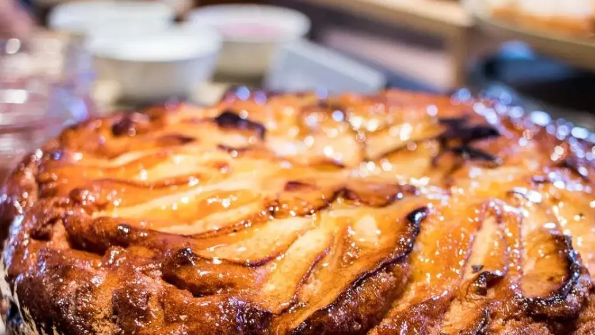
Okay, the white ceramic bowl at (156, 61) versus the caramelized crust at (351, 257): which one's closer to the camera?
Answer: The caramelized crust, by the look of it.
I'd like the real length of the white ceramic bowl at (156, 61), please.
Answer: 0.075 meters.
